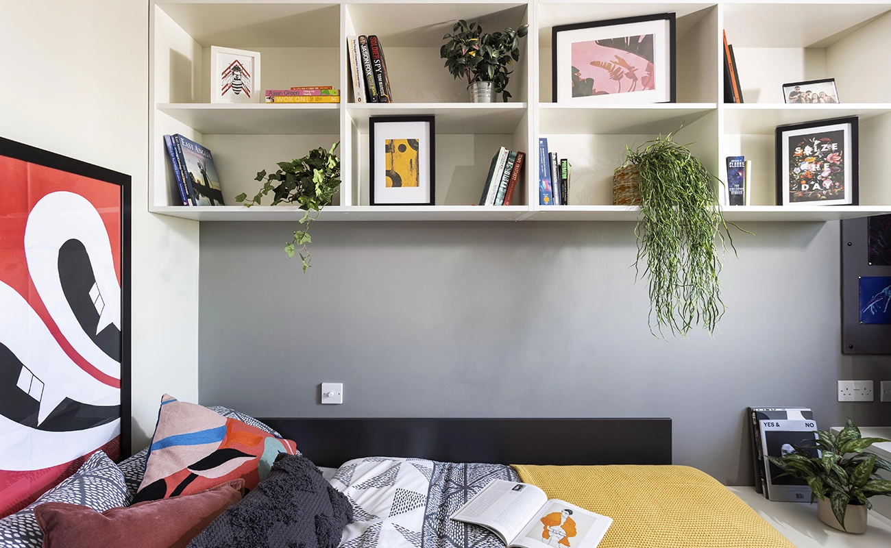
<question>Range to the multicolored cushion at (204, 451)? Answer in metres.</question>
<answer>approx. 1.55 meters</answer>
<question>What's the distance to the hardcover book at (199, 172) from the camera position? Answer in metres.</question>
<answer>approx. 1.93 meters</answer>
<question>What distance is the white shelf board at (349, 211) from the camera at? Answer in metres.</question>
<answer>approx. 1.79 meters</answer>
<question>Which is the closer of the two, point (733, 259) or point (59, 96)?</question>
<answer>point (59, 96)</answer>
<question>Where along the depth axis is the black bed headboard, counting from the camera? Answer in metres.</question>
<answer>approx. 2.05 meters</answer>
